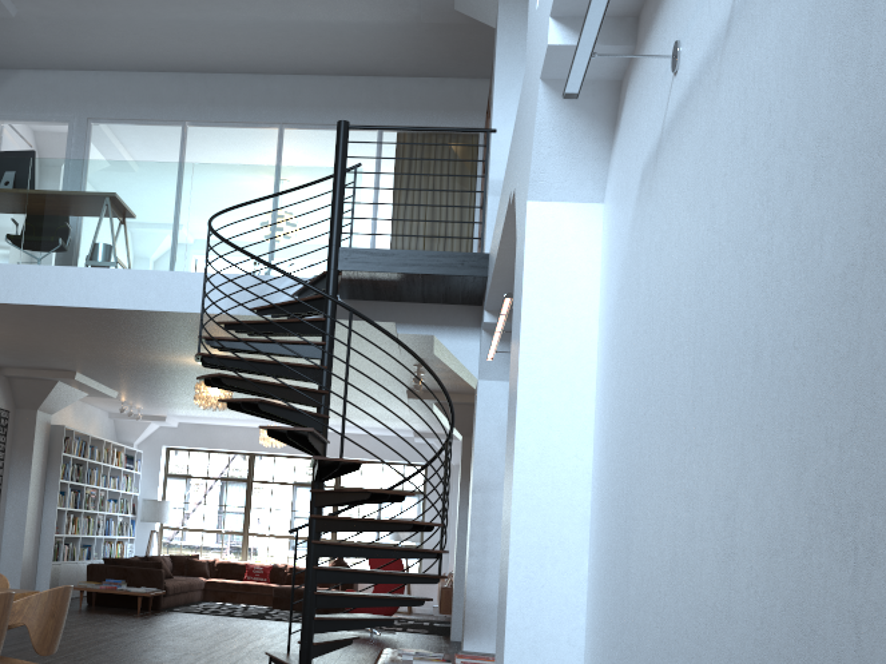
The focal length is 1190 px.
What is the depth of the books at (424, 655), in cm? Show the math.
Endpoints: (399, 655), (443, 656)
Physical span ≈ 27.0 cm
Span in the image = √((443 - 399)² + (656 - 655)²) = 44 px
Distance from the camera = focal length × physical span / span in the image = 1190 × 27.0 / 44 = 730.2 cm
